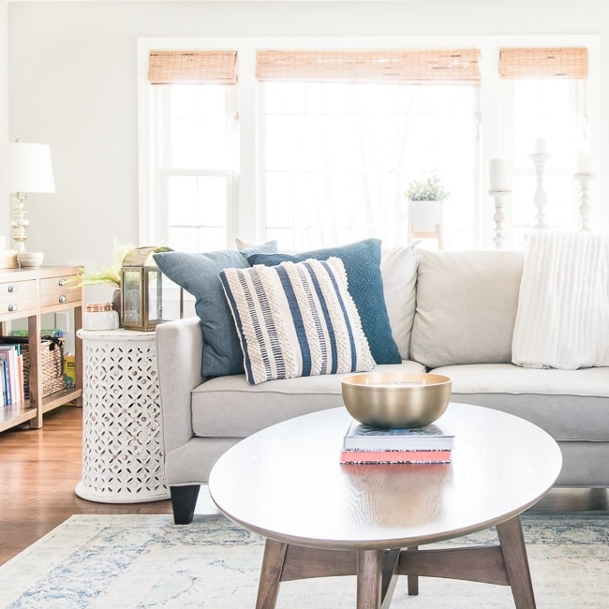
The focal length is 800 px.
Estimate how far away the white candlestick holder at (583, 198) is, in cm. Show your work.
Opposite edges: (584, 172), (584, 231)
Actual span ≈ 26.2 cm
Apparent span = 231 - 172 = 59 px
Distance from the camera = focal length · actual span / apparent span = 800 · 26.2 / 59 = 355.3 cm
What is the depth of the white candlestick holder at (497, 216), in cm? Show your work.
Opposite edges: (498, 190), (498, 248)
Actual span ≈ 26.0 cm
Apparent span = 248 - 190 = 58 px
Distance from the camera = focal length · actual span / apparent span = 800 · 26.0 / 58 = 358.6 cm
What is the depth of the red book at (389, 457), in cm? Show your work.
Opposite edges: (340, 457), (451, 457)
Actual span ≈ 22.5 cm
Apparent span = 451 - 340 = 111 px
Distance from the camera = focal length · actual span / apparent span = 800 · 22.5 / 111 = 162.2 cm
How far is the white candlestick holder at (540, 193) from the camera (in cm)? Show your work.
Opposite edges: (539, 148), (539, 229)
Actual span ≈ 36.1 cm
Apparent span = 229 - 148 = 81 px
Distance from the camera = focal length · actual span / apparent span = 800 · 36.1 / 81 = 356.5 cm
